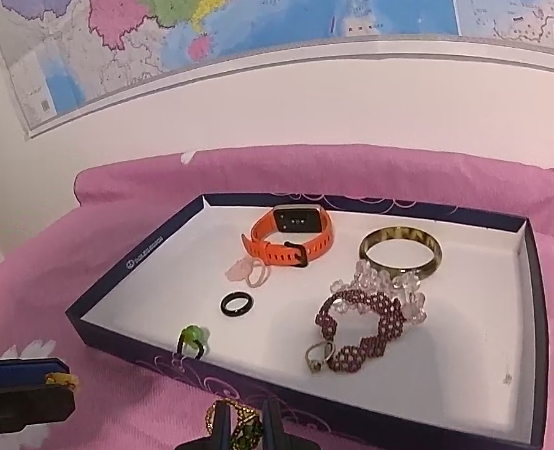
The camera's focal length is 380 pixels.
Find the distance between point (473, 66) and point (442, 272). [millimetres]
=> As the crow flies, point (473, 66) to point (442, 272) is 195 mm.
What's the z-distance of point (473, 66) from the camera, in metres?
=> The camera is separated from point (473, 66) by 0.287 m.
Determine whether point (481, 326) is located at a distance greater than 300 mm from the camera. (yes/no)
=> no
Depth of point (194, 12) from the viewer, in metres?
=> The depth of point (194, 12) is 0.385 m.
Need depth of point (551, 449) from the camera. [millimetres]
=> Point (551, 449) has a depth from the camera of 120 mm.
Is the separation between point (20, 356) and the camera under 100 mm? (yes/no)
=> no
